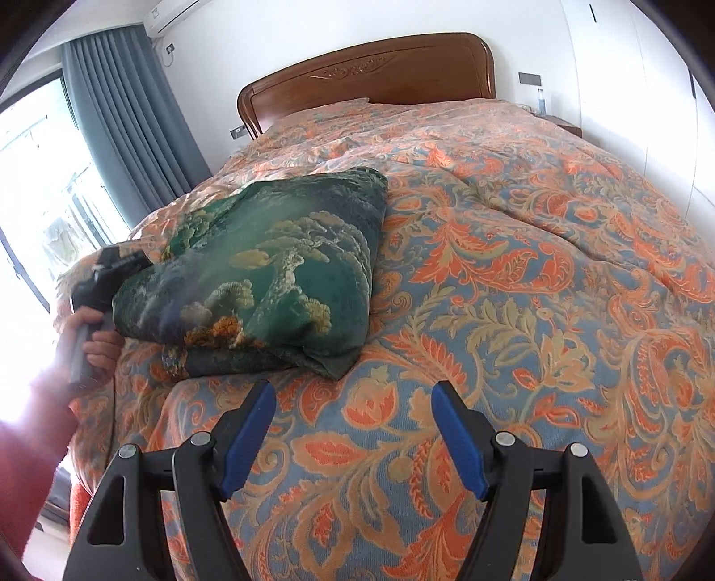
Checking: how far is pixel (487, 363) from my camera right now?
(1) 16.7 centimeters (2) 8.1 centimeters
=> 1
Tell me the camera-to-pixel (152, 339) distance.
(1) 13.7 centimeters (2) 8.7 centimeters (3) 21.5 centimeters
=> 3
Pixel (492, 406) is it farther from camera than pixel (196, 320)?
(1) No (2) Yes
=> 1
